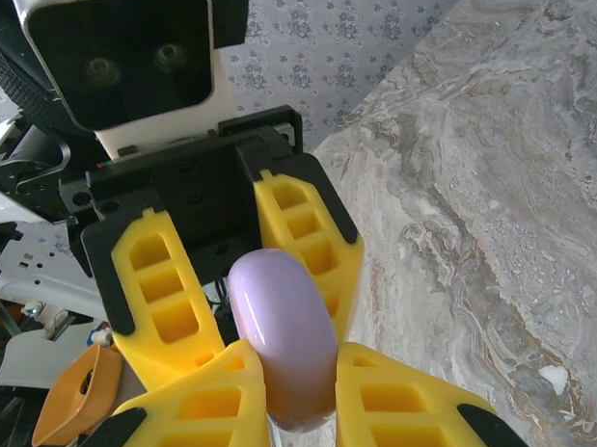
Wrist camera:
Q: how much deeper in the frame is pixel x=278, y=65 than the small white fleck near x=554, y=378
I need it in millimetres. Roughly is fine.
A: ~361 millimetres
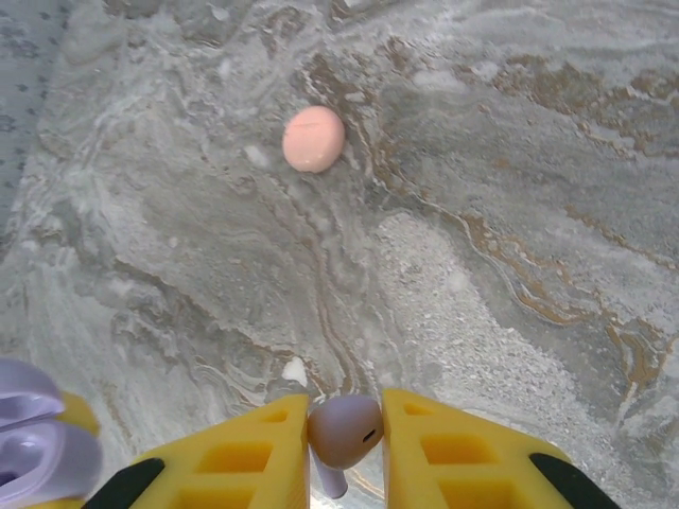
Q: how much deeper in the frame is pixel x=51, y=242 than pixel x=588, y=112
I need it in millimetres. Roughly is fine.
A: ~268 millimetres
